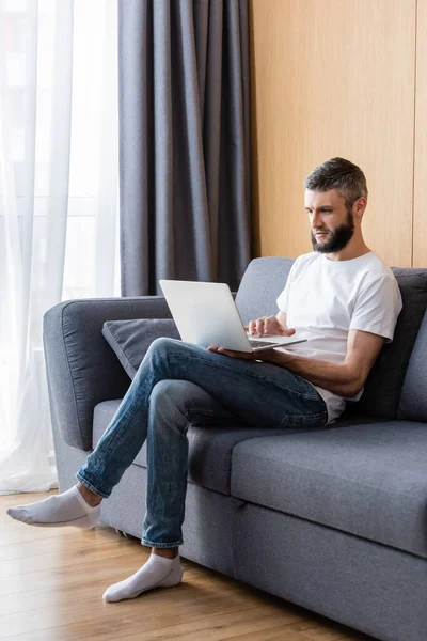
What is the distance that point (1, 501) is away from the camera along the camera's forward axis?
137 inches

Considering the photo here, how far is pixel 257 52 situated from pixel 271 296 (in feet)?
4.30

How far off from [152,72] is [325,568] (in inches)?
93.2

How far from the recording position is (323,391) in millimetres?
2602

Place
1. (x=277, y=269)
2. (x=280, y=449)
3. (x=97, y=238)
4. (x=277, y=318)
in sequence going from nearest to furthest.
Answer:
(x=280, y=449) → (x=277, y=318) → (x=277, y=269) → (x=97, y=238)

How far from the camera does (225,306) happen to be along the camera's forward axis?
244 centimetres

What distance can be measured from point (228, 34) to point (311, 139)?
70 centimetres

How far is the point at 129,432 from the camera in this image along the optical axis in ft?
8.20

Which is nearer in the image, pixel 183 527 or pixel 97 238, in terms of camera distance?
pixel 183 527

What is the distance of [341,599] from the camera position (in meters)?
2.10

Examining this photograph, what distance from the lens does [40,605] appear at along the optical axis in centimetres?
240

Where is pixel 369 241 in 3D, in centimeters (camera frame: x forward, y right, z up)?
(333, 55, 28)

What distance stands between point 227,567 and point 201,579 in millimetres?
158

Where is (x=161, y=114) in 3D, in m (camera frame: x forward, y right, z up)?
(3.79, -0.21, 0.82)

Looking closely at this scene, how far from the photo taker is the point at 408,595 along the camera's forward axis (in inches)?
75.8

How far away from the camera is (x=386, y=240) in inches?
128

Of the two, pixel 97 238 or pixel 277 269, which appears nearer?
pixel 277 269

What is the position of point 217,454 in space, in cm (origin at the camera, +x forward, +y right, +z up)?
(244, 1, -35)

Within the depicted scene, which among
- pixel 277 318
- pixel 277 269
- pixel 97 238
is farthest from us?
pixel 97 238

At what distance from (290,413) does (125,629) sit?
0.71 meters

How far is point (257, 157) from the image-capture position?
4016 mm

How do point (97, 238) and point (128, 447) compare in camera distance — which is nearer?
point (128, 447)

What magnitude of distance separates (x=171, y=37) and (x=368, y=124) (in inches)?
40.4
